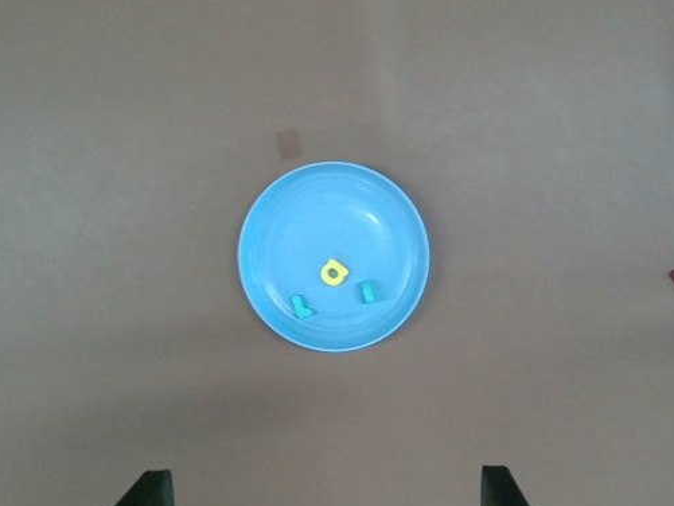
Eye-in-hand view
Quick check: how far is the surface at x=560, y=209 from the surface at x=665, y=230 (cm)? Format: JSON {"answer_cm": 11.7}
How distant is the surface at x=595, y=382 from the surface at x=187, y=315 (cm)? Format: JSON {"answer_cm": 45.8}
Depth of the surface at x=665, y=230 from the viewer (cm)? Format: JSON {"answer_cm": 54.4}
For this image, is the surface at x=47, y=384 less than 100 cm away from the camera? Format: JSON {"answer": true}
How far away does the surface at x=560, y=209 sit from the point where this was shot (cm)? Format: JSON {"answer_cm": 54.9}
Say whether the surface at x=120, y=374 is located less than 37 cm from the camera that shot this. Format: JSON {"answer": false}
